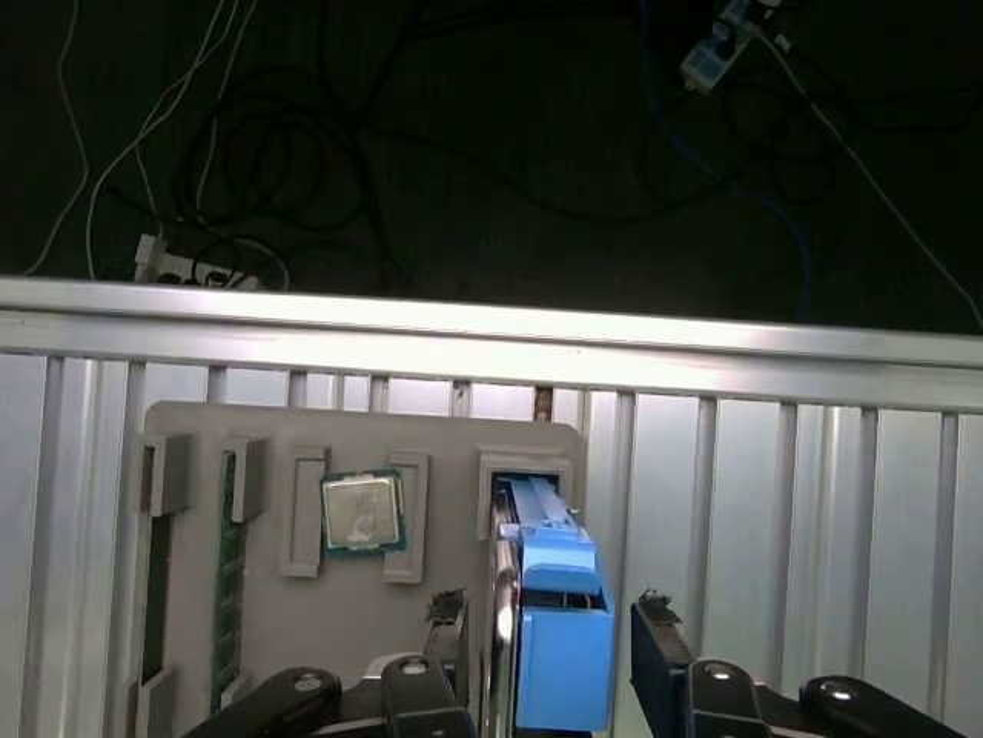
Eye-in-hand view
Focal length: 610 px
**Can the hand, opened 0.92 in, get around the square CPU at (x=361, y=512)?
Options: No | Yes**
No

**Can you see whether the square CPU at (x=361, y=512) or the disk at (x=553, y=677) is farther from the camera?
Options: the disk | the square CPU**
the square CPU

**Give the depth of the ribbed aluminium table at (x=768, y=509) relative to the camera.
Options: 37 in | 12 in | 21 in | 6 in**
12 in

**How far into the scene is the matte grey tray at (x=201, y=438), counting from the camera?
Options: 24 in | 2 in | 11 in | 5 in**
11 in

